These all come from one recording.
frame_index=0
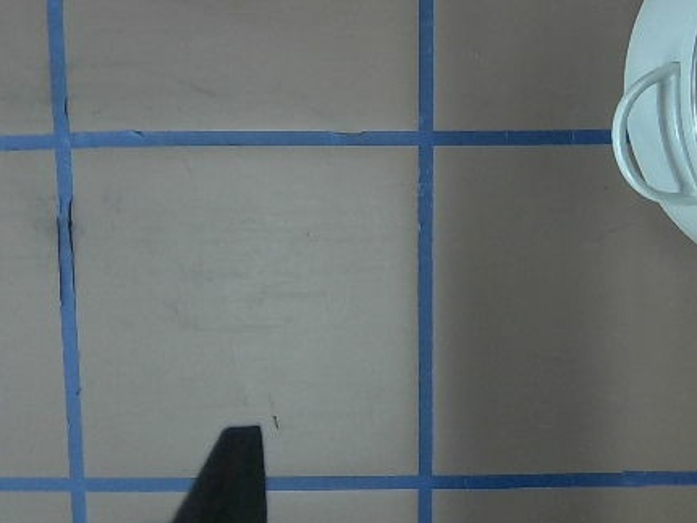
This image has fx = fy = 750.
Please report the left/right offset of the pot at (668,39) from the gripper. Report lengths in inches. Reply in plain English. The off-center distance of the pot at (668,39) from the gripper centerline is 4.6 inches right.
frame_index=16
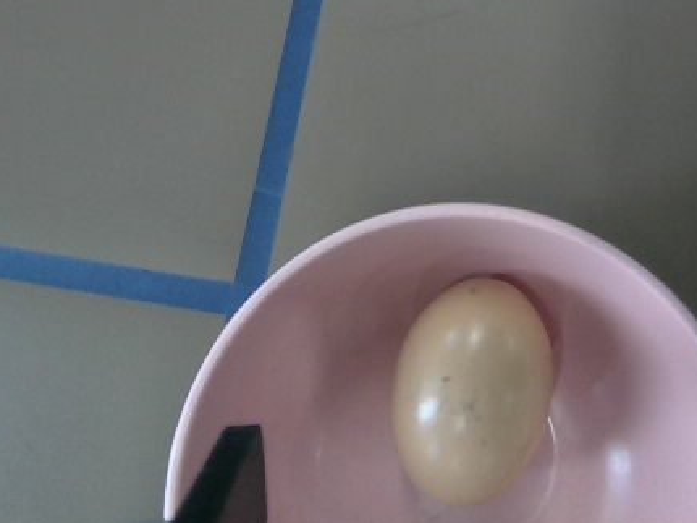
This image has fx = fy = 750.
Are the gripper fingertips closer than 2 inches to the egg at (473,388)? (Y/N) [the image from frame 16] Y
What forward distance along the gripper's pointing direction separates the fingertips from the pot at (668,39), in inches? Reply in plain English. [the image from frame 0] Projected onto the approach axis, the distance from the fingertips to the pot at (668,39) comes to 10.0 inches.
